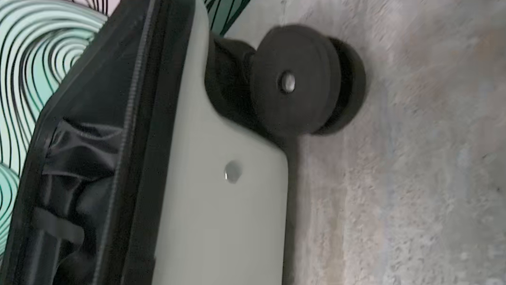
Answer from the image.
Query: would the black wheel at pixel (295, 82) be more than 10 centimeters across
(yes/no)
Result: no
Query: Distance of the black wheel at pixel (295, 82) from the lens (cm)?
Result: 18.6 centimeters
